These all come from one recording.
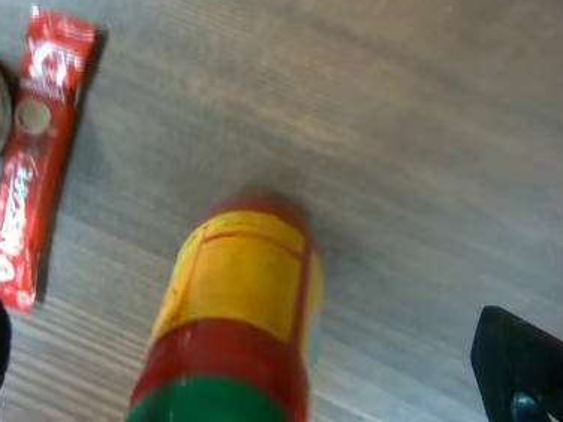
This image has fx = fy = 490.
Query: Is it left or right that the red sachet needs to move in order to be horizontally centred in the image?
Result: Right
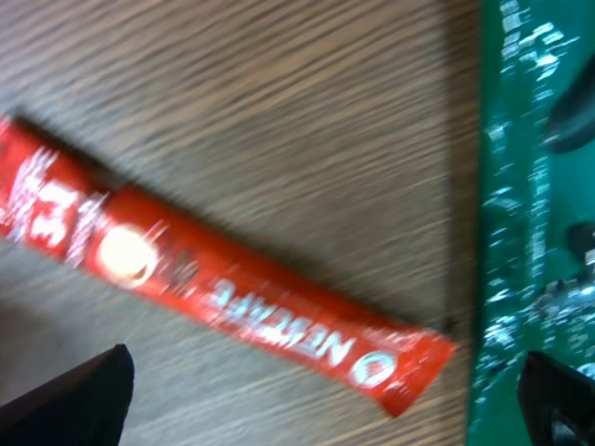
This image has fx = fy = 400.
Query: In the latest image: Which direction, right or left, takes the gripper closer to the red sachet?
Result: Left
